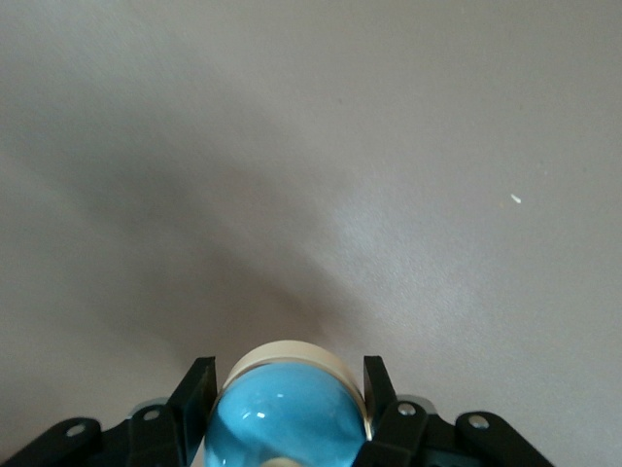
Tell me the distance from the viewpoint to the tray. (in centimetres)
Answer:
Tray not visible
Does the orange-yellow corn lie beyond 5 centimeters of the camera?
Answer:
Not in this picture
